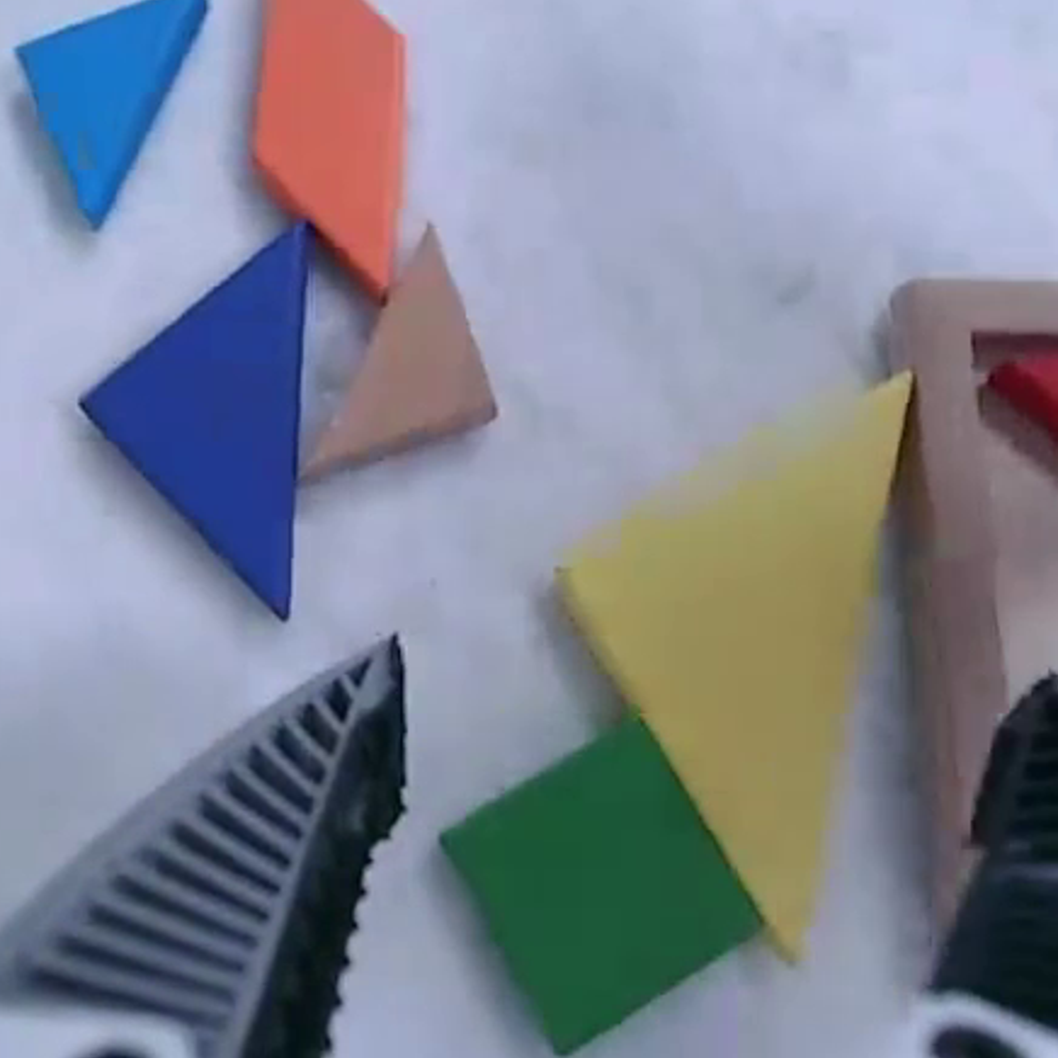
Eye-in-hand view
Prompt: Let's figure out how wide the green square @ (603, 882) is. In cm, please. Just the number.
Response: 3.6

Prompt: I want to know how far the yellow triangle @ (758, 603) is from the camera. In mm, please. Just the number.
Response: 177

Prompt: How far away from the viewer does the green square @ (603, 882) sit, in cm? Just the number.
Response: 16.4

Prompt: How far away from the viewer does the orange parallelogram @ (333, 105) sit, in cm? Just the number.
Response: 18.5

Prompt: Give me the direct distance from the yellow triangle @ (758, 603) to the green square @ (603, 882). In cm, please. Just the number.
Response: 5.0

